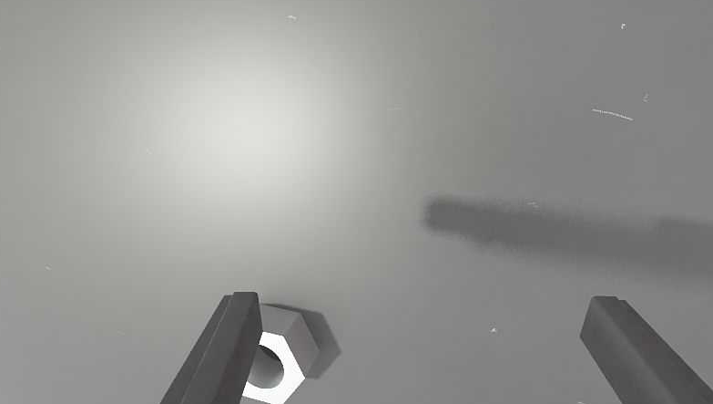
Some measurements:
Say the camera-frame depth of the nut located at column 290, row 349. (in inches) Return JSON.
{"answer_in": 7.1}
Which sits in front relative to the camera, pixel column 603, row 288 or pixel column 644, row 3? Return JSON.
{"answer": "pixel column 644, row 3"}
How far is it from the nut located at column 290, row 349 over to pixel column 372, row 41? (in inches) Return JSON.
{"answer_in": 5.3}
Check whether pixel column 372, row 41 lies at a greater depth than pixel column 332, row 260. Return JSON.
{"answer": false}
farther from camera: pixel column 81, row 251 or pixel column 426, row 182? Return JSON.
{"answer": "pixel column 81, row 251"}
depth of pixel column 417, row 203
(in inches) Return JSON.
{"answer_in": 6.6}
